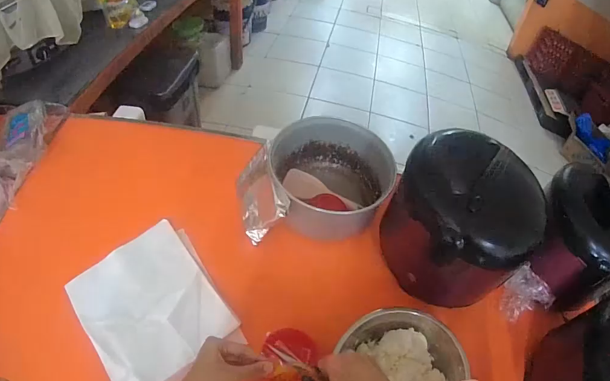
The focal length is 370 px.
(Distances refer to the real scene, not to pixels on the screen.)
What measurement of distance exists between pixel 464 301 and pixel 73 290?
0.77 meters

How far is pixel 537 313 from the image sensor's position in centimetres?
68.9

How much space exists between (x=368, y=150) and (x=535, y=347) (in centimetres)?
61.0

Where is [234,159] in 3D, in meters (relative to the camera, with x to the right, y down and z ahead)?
(-0.152, -0.070, 0.798)

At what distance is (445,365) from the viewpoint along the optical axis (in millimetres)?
547

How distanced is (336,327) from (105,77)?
1.03 m

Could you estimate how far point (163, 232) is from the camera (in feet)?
2.23

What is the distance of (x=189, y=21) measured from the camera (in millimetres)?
2140

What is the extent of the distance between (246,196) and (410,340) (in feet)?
1.29

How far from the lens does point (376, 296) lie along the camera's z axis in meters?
0.70

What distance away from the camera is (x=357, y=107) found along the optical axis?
2420 mm

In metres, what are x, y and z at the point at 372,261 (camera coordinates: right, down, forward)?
(0.135, 0.139, 0.725)

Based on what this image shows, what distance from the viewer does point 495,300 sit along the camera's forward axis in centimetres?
67.7

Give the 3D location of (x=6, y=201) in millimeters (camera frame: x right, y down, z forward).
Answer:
(-681, -7, 649)

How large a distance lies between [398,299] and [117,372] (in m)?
0.55

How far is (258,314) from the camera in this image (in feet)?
2.21

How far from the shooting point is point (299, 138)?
762 millimetres
